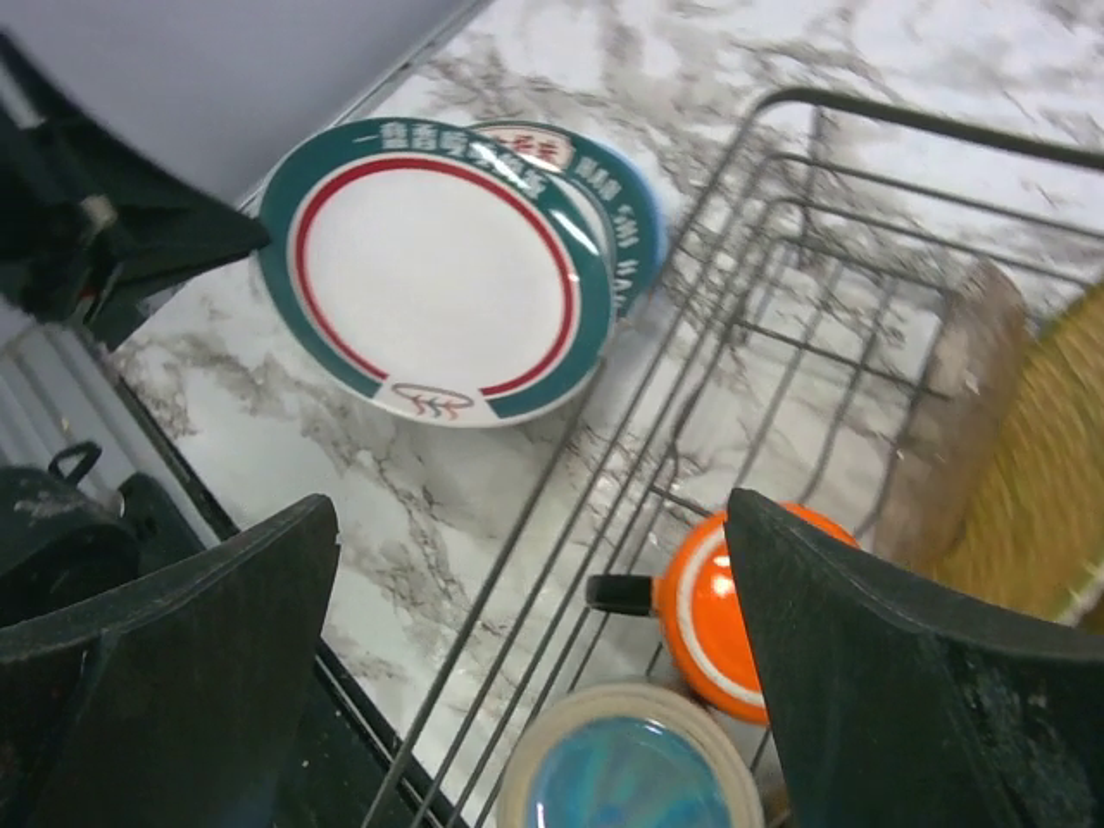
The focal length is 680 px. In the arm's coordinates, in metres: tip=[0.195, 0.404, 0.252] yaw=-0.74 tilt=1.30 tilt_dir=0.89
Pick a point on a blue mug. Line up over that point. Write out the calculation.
Blue mug: at (630, 777)
Spot straight below the gripper: (618, 608)
Error right in the picture ≈ 0.009 m
Error up in the picture ≈ -0.060 m
Picture right, in the arm's axes = (cos(yaw), sin(yaw)) = (cos(-0.74), sin(-0.74)) = (0.738, -0.674)
Picture up, in the arm's axes = (-sin(yaw), cos(yaw)) = (0.674, 0.738)
Move = error right × picture right + error up × picture up = 0.009 × (0.738, -0.674) + (-0.060) × (0.674, 0.738) = (-0.034, -0.050) m
Target = tip + move = (0.195, 0.404) + (-0.034, -0.050) = (0.161, 0.354) m
Distance to move = √((-0.034)² + (-0.050)²) = 0.060 m
Lined up to begin with (within 0.02 m)? 0.060 ≥ 0.02, so no
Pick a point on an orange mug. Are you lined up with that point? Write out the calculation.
Orange mug: at (706, 609)
Spot straight below the gripper: (618, 608)
Error right in the picture ≈ 0.037 m
Error up in the picture ≈ -0.006 m
Picture right, in the arm's axes = (cos(yaw), sin(yaw)) = (cos(-0.74), sin(-0.74)) = (0.738, -0.674)
Picture up, in the arm's axes = (-sin(yaw), cos(yaw)) = (0.674, 0.738)
Move = error right × picture right + error up × picture up = 0.037 × (0.738, -0.674) + (-0.006) × (0.674, 0.738) = (0.023, -0.029) m
Target = tip + move = (0.195, 0.404) + (0.023, -0.029) = (0.218, 0.375) m
Distance to move = √(0.023² + (-0.029)²) = 0.037 m
Lined up (within 0.02 m)? 0.037 ≥ 0.02, so no
